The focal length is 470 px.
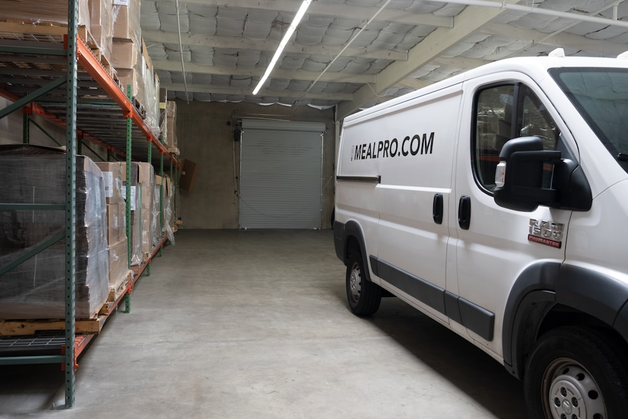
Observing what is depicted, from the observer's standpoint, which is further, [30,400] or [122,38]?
[122,38]

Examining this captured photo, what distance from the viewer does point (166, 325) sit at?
476cm

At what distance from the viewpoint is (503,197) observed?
2266 mm

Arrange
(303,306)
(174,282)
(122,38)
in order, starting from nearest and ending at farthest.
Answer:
(122,38) < (303,306) < (174,282)

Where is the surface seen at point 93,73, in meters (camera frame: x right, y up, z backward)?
(-1.59, 0.98, -3.38)

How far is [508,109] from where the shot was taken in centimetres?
274

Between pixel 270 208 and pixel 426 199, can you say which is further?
pixel 270 208

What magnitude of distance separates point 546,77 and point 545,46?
752 centimetres

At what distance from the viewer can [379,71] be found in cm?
1148

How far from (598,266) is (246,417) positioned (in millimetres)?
2092

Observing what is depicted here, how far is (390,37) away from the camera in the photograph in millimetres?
8883

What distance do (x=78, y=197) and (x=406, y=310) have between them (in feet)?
12.5

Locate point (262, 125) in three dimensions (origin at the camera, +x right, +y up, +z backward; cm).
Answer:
(-170, 274, -1540)

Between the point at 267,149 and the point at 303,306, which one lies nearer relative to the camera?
the point at 303,306

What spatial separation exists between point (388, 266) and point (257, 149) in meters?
11.8

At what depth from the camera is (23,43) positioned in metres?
3.11

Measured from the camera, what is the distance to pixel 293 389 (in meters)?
3.26

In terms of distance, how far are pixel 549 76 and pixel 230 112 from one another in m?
13.8

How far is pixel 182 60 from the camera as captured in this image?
9695 mm

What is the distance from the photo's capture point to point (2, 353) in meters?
3.91

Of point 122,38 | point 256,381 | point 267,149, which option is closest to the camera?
point 256,381

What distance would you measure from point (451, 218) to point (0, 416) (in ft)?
9.98

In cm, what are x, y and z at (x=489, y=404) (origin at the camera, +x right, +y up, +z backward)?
(115, -128, -308)
